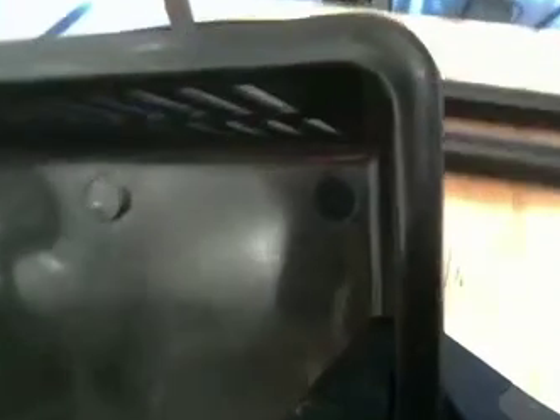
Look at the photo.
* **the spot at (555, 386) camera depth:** 20.4 centimeters
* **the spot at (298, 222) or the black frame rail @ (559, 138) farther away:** the black frame rail @ (559, 138)
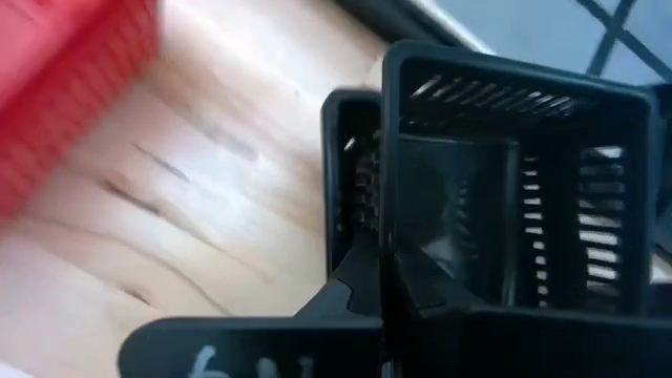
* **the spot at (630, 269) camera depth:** 12.9 centimeters
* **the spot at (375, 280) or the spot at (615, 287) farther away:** the spot at (615, 287)
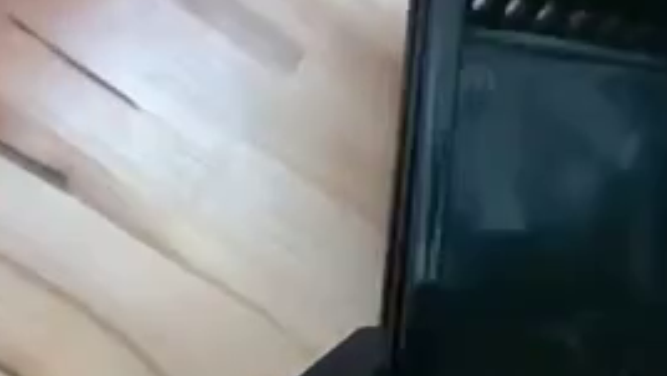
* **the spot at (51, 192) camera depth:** 16.5 centimeters
